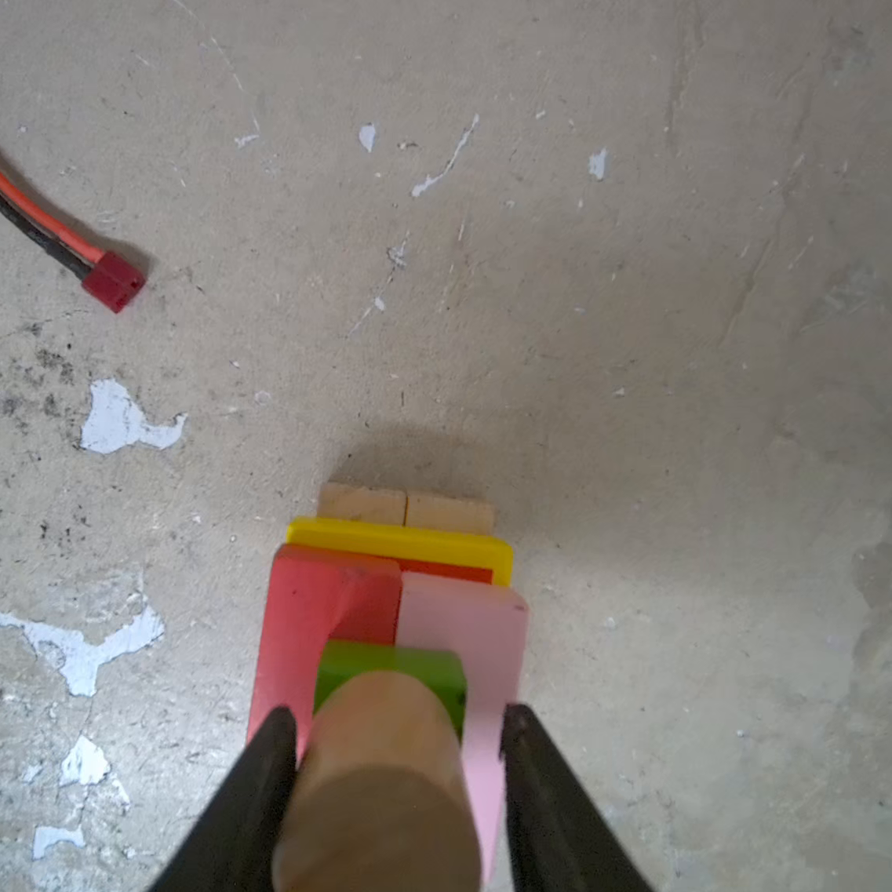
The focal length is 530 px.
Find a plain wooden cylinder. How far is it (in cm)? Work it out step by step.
Location: (375, 847)
Edge pixels: (293, 791), (466, 791)
Size in pixels = 466 - 293 = 173 px
Physical size: about 2.4 cm
Depth = focal length * physical size / size in pixels = 530 * 2.4 / 173 = 7.4 cm
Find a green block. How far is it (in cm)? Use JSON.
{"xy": [348, 658], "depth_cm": 10.8}
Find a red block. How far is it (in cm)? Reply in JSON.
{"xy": [333, 592], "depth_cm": 11.7}
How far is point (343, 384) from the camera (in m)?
0.162
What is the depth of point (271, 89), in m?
0.162
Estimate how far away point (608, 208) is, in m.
0.164
